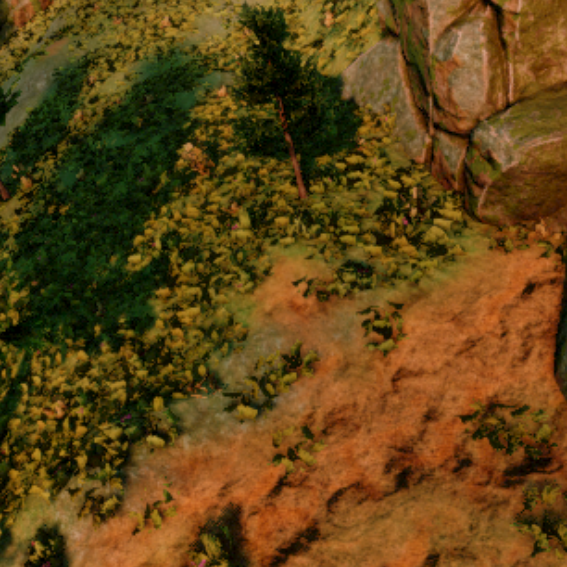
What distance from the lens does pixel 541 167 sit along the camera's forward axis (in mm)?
9483

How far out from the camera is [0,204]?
17789 mm

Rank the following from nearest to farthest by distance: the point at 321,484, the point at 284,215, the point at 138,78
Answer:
the point at 321,484 → the point at 284,215 → the point at 138,78

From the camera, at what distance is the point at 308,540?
7885 mm

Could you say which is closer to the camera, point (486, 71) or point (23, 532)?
point (23, 532)

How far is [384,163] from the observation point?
11.9 metres

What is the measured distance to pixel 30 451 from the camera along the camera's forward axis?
9.86 meters

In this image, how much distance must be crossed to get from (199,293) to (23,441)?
13.1 ft

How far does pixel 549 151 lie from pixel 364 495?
5678mm

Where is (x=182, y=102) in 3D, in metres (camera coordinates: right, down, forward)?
(-2.95, -5.25, 16.35)

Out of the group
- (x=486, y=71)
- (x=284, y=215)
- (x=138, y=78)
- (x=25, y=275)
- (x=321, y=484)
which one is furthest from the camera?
(x=138, y=78)

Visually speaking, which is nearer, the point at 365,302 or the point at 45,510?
the point at 45,510

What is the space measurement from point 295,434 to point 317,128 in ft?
17.0

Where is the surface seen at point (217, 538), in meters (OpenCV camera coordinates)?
(-0.88, 3.08, 7.68)

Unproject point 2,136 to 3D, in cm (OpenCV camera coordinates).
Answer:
(-1144, -600, 2226)

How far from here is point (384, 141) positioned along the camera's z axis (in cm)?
1249

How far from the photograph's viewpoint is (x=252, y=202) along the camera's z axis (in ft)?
38.5

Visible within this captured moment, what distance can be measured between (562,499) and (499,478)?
664mm

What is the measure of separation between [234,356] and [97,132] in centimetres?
1066

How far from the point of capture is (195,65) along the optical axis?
18.2 m

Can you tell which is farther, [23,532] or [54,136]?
[54,136]

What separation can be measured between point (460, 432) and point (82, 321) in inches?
275

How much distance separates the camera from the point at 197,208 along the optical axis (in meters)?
12.2
